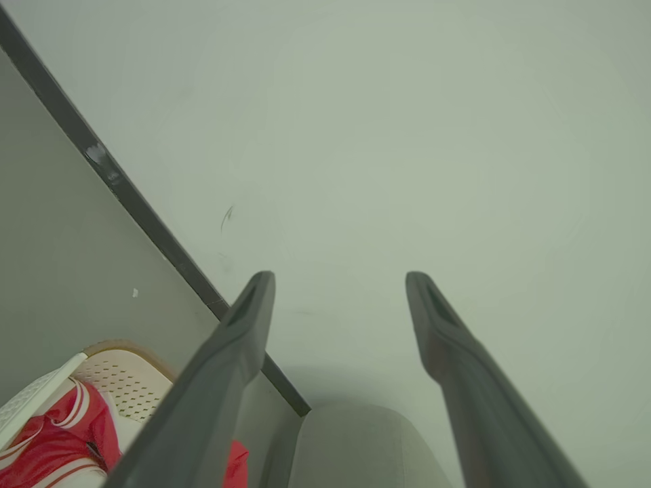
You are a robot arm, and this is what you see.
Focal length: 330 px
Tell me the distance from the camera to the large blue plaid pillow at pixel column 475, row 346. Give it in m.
I'd need a view that shows the large blue plaid pillow, and this one doesn't.

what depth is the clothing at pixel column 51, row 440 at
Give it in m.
0.376 metres

